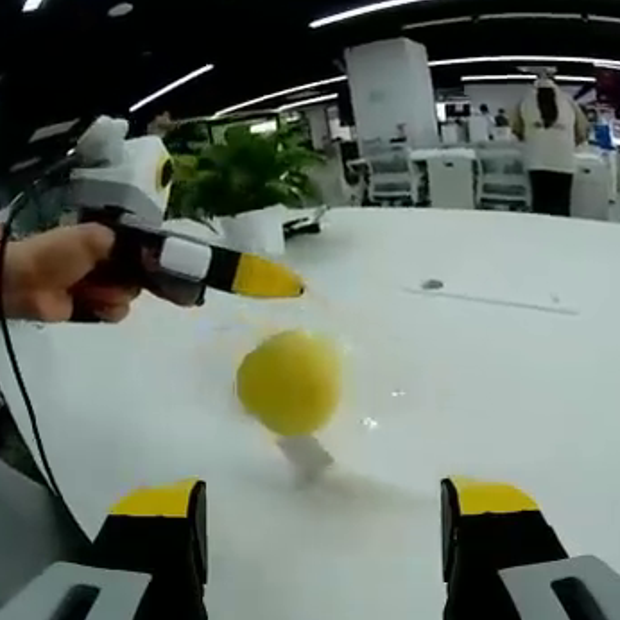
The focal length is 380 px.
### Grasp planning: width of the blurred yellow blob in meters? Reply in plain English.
0.078 m or so.

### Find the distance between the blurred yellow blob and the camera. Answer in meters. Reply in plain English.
The blurred yellow blob sits about 0.261 m away.

